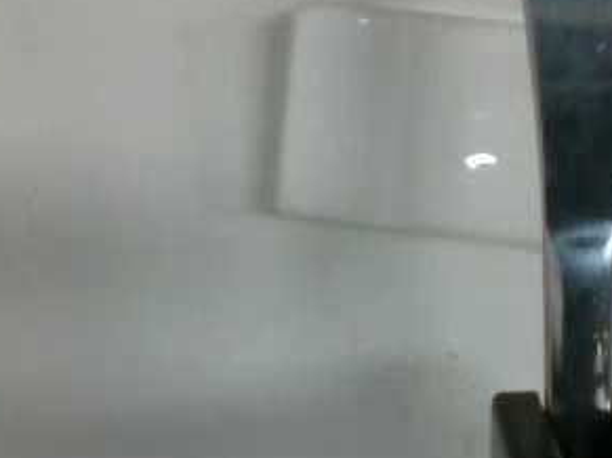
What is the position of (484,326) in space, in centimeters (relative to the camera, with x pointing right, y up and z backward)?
(3.8, -2.1, -26.8)

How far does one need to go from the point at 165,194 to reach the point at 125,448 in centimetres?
5.6

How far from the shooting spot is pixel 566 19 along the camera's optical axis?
0.520ft

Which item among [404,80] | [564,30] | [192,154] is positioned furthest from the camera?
[192,154]

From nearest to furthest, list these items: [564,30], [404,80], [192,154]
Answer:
1. [564,30]
2. [404,80]
3. [192,154]

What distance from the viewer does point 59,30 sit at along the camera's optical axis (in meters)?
0.279

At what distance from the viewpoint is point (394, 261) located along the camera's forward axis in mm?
270

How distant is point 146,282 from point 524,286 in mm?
82

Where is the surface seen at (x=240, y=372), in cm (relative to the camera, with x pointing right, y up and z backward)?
(-1.4, -3.1, -27.5)

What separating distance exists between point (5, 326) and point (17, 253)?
0.65 inches

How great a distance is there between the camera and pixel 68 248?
0.280 m

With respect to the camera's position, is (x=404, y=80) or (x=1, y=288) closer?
(x=404, y=80)

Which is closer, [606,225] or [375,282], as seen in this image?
[606,225]

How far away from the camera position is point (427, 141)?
0.253 m

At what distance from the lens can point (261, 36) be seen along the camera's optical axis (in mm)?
274

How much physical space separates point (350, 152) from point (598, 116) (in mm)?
96

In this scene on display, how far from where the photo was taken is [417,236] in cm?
26.8

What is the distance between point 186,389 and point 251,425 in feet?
0.053

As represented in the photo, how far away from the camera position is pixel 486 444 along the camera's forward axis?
0.267m

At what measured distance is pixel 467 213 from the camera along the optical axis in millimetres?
255

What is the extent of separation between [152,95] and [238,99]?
0.019 m

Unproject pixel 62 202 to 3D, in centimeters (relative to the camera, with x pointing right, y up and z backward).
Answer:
(-5.3, 0.5, -28.0)

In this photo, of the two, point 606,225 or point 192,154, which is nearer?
point 606,225
